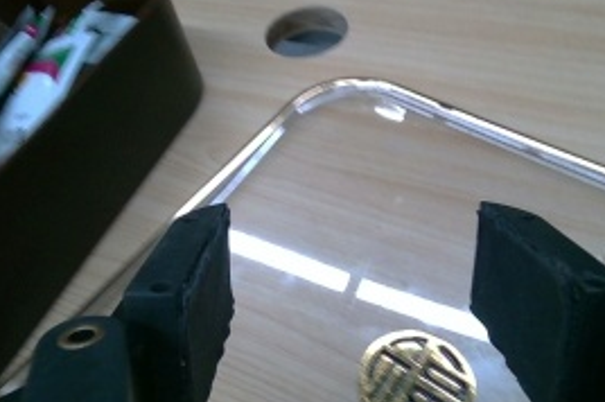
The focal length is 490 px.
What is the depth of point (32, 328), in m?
0.200
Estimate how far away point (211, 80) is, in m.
0.280
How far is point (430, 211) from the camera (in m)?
0.209
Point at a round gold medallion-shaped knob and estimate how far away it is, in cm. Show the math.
Position in the image: (418, 389)
Endpoints: (360, 387), (475, 387)
Span in the image = 475 - 360 = 115 px
Actual span ≈ 3.5 cm
Depth = focal length * actual span / span in the image = 490 * 3.5 / 115 = 14.9 cm
